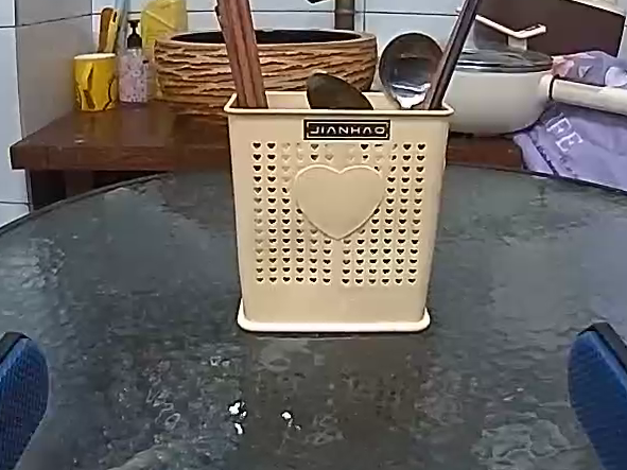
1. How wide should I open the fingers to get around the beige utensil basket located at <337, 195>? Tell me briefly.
Around 13.1 centimetres, I'd say.
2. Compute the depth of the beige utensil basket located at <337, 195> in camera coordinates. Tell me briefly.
41.1 centimetres.
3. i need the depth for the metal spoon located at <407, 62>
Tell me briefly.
44.7 centimetres, roughly.
